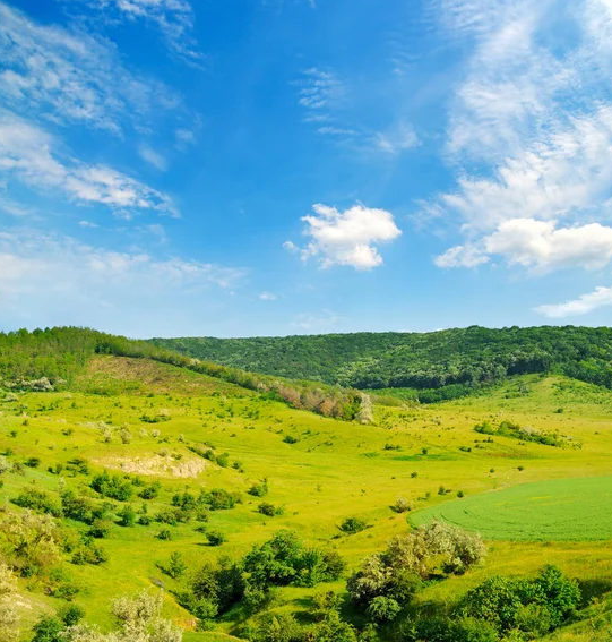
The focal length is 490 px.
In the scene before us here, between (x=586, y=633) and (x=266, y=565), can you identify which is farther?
(x=266, y=565)

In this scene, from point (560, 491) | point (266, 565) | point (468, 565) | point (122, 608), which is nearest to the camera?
point (122, 608)

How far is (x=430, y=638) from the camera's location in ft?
127

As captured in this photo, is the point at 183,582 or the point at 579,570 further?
the point at 183,582

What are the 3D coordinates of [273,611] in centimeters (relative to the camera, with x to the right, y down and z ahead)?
(-341, 3015, 5047)

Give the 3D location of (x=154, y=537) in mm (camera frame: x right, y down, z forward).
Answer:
(-21720, 30988, 69568)

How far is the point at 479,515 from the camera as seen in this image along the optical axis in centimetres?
6811

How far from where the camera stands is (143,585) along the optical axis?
2086 inches

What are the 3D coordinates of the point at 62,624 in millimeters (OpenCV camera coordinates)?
(-18728, 23362, 37317)

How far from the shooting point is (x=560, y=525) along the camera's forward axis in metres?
55.0

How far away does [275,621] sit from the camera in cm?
4404

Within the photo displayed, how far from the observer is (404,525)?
7319 cm

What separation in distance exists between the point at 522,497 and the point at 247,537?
141ft

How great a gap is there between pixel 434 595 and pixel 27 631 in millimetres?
33833

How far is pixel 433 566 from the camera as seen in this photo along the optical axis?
4951 cm

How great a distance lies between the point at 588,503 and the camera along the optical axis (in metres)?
61.5

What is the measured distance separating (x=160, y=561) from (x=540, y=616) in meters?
44.7

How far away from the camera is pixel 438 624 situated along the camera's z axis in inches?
1559

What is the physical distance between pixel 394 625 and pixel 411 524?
30.3m

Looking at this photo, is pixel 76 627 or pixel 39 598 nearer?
pixel 76 627

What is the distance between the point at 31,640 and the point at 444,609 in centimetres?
3288

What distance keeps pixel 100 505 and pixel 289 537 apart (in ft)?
96.1

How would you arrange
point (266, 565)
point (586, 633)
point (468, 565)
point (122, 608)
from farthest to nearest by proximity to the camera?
point (266, 565)
point (468, 565)
point (122, 608)
point (586, 633)
